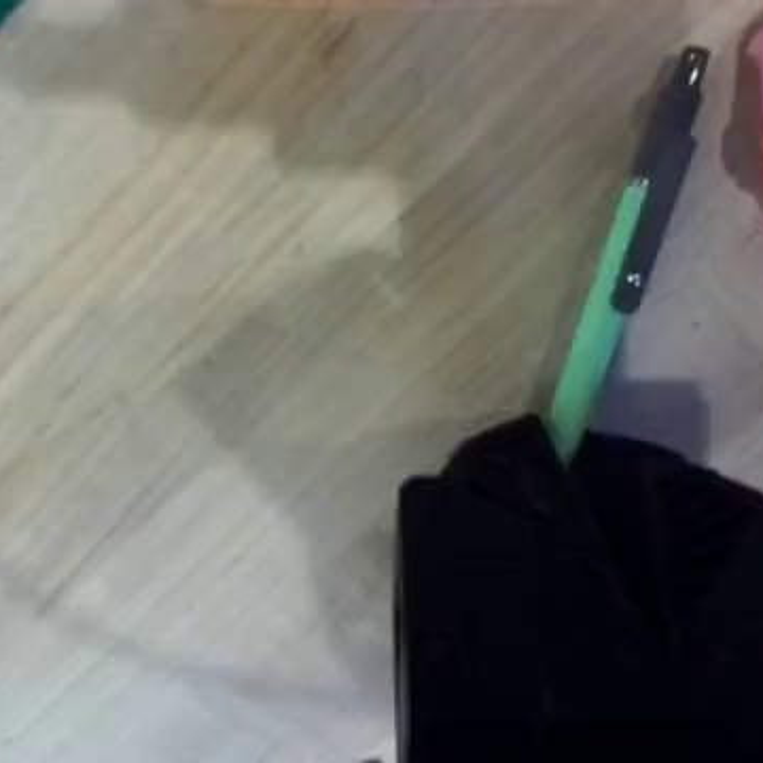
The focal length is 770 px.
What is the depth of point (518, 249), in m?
0.199
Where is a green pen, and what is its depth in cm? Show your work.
Pixel: (647, 204)
Edges: (604, 244), (654, 261)
Span in the image = sqrt((654 - 604)^2 + (261 - 244)^2) = 53 px
Real span ≈ 1.4 cm
Depth = focal length * real span / span in the image = 770 * 1.4 / 53 = 20.3 cm
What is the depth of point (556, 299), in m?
0.203
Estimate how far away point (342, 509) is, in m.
0.217
